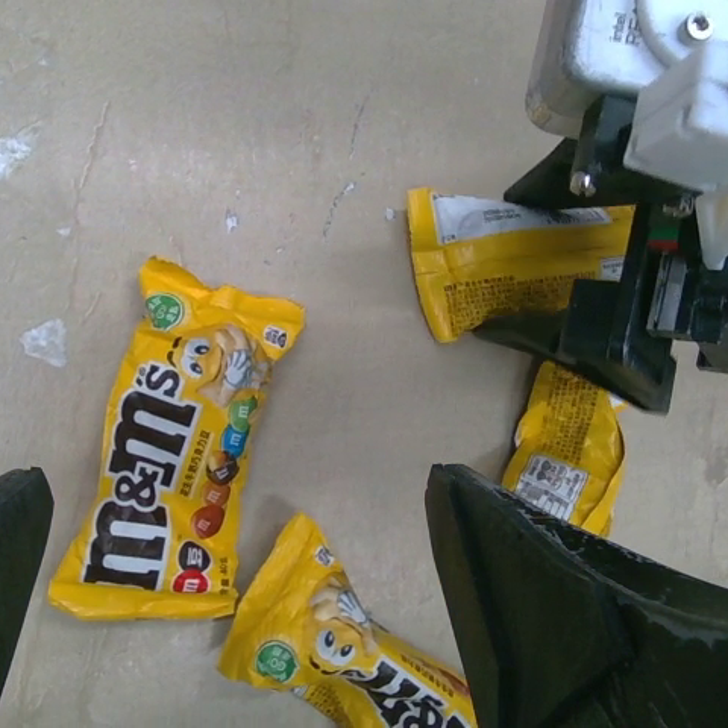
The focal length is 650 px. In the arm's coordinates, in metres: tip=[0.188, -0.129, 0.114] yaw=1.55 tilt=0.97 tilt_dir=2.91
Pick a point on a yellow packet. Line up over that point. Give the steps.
Yellow packet: at (149, 561)
Spot straight below the gripper: (176, 466)
Error right in the image ≈ -0.008 m
Error up in the image ≈ -0.033 m
Image right, in the arm's axes = (cos(yaw), sin(yaw)) = (cos(1.55), sin(1.55)) = (0.021, 1.000)
Image up, in the arm's axes = (-sin(yaw), cos(yaw)) = (-1.000, 0.021)
Move = error right × image right + error up × image up = -0.008 × (0.021, 1.000) + (-0.033) × (-1.000, 0.021) = (0.033, -0.009) m
Goal = tip + move = (0.188, -0.129) + (0.033, -0.009) = (0.221, -0.138) m
Length of the move = √(0.033² + (-0.009)²) = 0.034 m
Lined up before the move (within 0.02 m)? 0.034 ≥ 0.02, so no
